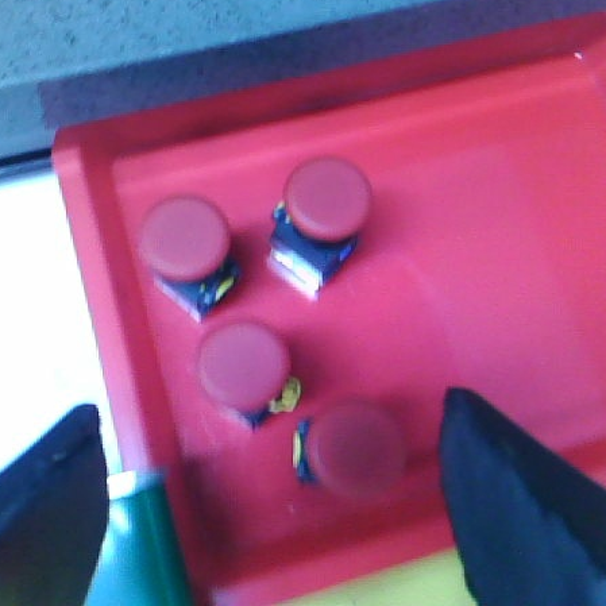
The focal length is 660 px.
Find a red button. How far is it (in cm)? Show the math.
Pixel: (185, 231)
Endpoints: (139, 238), (230, 238)
Apparent span = 230 - 139 = 91 px
Actual span ≈ 3.7 cm
Distance from the camera = focal length × actual span / apparent span = 660 × 3.7 / 91 = 26.8 cm
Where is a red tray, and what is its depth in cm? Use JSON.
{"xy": [524, 269], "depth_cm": 35.5}
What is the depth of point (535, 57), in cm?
38.3
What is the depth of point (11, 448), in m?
0.316
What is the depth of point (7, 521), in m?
0.077
